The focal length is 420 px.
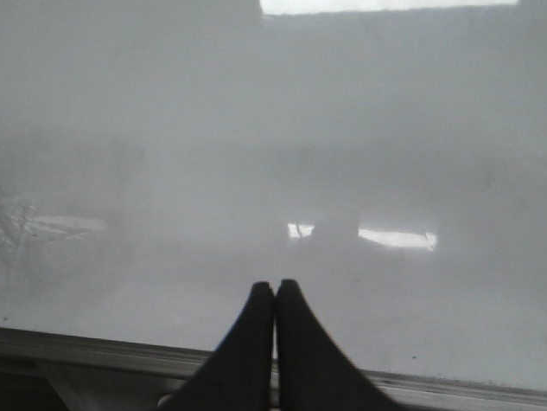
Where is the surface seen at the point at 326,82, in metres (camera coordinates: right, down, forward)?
(0.035, -0.081, 0.277)

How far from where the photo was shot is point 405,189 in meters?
0.27

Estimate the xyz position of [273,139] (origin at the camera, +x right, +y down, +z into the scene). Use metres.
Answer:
(0.000, -0.044, 0.282)

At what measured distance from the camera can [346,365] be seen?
7.6 centimetres

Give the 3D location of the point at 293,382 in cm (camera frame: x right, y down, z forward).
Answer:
(0.4, 3.4, 8.3)

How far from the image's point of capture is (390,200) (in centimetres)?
27.1

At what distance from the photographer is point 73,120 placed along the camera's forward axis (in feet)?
1.00

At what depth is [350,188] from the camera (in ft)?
0.90

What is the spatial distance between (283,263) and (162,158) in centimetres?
11.0

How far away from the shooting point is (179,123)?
0.29m

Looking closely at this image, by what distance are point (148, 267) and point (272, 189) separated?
103 millimetres

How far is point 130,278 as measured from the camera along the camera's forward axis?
0.30 m

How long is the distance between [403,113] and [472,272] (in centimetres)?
10.8

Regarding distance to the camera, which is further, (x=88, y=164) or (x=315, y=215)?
(x=88, y=164)

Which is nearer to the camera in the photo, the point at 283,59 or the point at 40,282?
the point at 283,59

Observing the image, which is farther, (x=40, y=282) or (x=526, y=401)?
(x=40, y=282)

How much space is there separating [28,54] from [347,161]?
243mm

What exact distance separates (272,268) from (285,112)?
104 mm

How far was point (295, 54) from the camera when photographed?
27.9 cm

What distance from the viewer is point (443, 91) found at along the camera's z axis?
0.27m

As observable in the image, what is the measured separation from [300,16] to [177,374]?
251 mm
